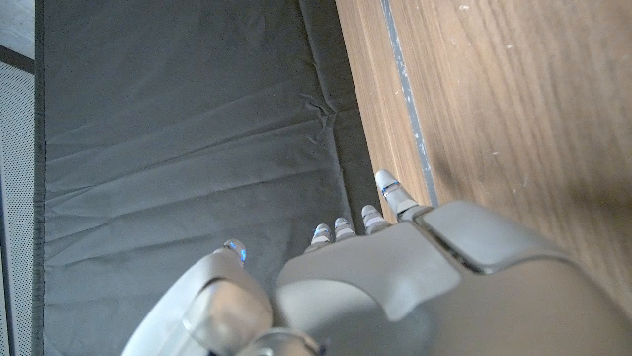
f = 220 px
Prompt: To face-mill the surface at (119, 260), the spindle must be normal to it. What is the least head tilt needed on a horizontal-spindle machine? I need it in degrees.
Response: 0

